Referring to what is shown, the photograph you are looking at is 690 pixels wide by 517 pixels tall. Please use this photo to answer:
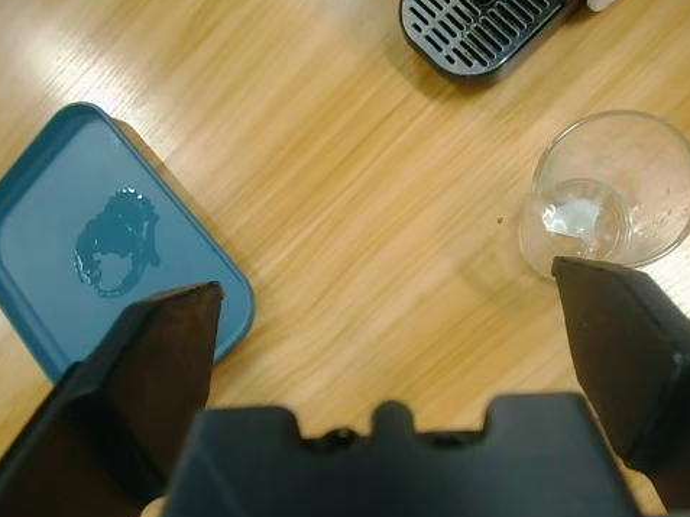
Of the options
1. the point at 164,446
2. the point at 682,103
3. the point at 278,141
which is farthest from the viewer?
the point at 278,141

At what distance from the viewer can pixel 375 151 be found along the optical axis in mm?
310

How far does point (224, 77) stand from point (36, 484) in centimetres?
33.5

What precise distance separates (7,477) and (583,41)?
1.121ft

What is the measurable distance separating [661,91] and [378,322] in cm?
23.0

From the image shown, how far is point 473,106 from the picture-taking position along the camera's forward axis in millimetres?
294

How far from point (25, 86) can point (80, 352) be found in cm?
23.2

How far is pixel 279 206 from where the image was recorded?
12.80 inches

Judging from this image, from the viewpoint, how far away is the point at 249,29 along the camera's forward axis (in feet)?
1.151

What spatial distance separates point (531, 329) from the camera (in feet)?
0.862

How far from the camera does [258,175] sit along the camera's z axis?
0.333m

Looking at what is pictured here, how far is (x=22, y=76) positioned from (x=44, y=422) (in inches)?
17.51

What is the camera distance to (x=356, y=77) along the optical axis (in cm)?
32.1

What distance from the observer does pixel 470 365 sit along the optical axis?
27.0 centimetres

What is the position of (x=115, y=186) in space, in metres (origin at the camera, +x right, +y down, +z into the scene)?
(-0.178, -0.055, 0.365)

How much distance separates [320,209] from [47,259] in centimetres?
23.4

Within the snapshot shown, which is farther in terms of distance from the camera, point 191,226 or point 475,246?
point 191,226

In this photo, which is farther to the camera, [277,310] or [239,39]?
[239,39]

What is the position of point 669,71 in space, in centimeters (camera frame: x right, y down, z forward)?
(20.1, -11.7, 26.1)

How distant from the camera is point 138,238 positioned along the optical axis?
0.353 meters

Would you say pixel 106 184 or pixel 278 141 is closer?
pixel 278 141

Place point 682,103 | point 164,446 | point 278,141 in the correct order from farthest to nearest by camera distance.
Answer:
point 278,141
point 682,103
point 164,446

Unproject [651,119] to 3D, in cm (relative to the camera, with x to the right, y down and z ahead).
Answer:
(13.6, -6.2, 18.5)
